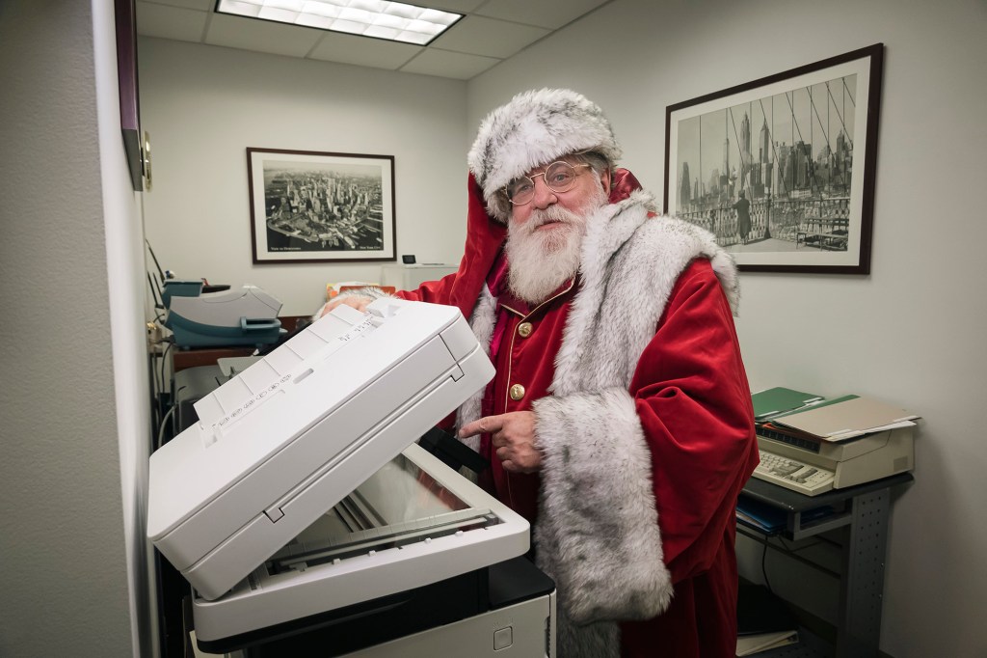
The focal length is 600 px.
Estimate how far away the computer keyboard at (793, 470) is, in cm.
172.1
